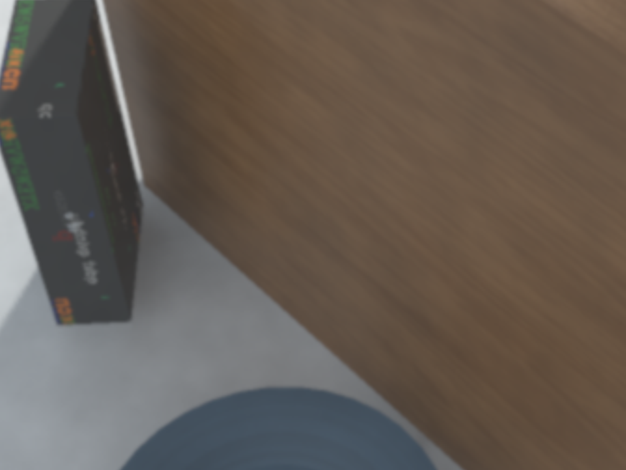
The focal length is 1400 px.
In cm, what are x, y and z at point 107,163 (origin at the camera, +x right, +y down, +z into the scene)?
(-10.4, -3.7, 72.2)

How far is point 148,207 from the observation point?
82.8 centimetres

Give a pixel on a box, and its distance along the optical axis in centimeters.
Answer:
(69, 157), 67.5 centimeters

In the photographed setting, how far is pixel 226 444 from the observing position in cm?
70.5

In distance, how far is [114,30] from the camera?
0.743m

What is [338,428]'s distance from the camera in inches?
27.71

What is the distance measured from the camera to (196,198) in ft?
2.569

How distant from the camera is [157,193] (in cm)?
82.8

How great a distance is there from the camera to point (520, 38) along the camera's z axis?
462mm

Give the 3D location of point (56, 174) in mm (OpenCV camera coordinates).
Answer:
(-123, -29, 684)

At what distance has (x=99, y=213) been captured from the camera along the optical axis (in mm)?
705
